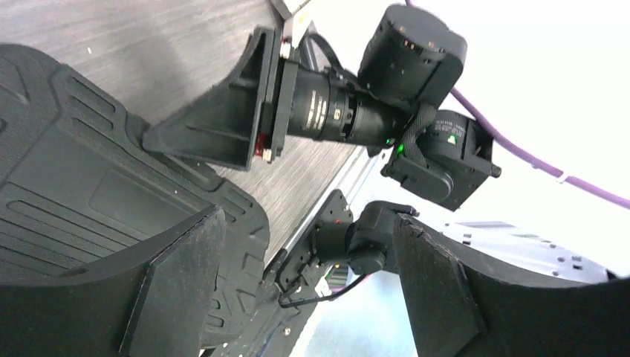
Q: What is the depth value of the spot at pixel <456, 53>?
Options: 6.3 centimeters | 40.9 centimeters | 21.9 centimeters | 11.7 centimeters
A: 21.9 centimeters
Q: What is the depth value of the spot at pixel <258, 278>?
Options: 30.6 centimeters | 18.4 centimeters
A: 30.6 centimeters
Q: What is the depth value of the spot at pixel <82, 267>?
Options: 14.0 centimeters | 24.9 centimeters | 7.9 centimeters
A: 7.9 centimeters
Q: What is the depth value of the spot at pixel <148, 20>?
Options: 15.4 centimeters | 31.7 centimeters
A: 31.7 centimeters
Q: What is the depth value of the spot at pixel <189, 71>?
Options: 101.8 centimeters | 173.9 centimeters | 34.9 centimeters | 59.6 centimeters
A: 34.9 centimeters
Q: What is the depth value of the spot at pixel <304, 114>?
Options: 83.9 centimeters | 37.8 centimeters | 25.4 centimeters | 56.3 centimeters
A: 25.4 centimeters
